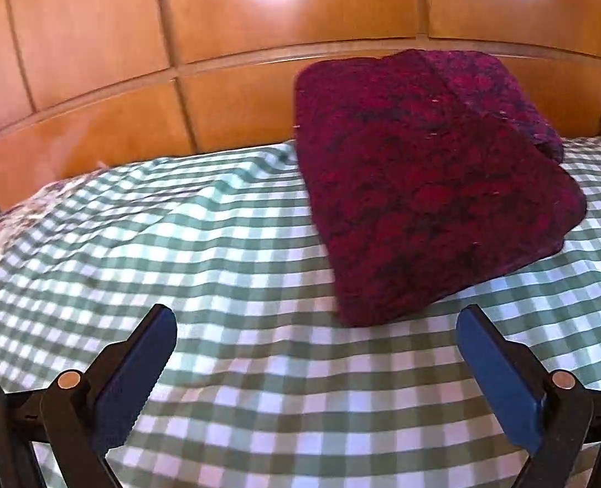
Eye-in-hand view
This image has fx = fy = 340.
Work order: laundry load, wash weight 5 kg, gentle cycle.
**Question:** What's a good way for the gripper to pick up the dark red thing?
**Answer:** Gently pinch its folded layers together.

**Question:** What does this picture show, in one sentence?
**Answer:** A folded dark red patterned cloth lies on a green-and-white checked cover in front of an orange-brown tiled surface, with two gripper fingers in the foreground.

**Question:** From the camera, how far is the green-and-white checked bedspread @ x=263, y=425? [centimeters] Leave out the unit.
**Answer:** 20.7

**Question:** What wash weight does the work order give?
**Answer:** 5 kg

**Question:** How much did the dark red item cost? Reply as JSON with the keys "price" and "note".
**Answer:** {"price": null, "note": "The photo doesn't show what it cost, so I can't tell."}

